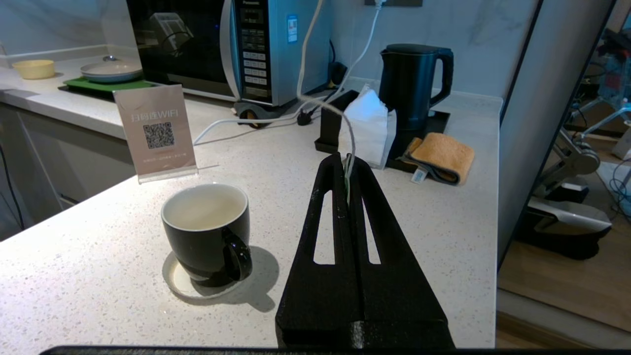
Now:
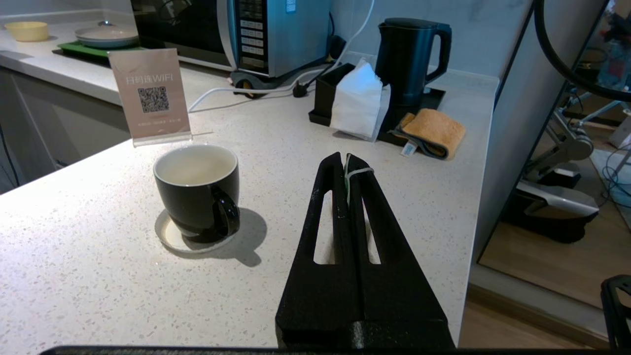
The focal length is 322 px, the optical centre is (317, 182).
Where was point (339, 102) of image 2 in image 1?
[345, 130]
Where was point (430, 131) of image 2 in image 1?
[439, 156]
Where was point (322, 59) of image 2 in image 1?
[324, 85]
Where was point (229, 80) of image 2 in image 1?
[233, 110]
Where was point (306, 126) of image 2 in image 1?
[313, 155]
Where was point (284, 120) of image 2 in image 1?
[290, 149]
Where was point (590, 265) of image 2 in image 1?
[608, 282]
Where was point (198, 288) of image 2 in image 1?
[210, 338]
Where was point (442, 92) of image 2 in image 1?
[447, 115]
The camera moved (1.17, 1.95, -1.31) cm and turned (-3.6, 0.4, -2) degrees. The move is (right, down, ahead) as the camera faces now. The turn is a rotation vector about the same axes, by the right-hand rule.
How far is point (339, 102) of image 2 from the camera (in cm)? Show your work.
Match in image 1: (345, 130)
Lens distortion: small
Without the rotation = (345, 130) rotated by (3.6, -0.4, 2) degrees = (345, 110)
Disparity in y = 110 - 102 = 8 px, too small to triangulate
Depth by eye: about 61.6 cm
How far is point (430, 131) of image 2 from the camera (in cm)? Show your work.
Match in image 1: (439, 156)
Lens distortion: small
Without the rotation = (439, 156) rotated by (3.6, -0.4, 2) degrees = (438, 140)
Disparity in y = 140 - 131 = 9 px, too small to triangulate
Depth by eye: about 61.0 cm
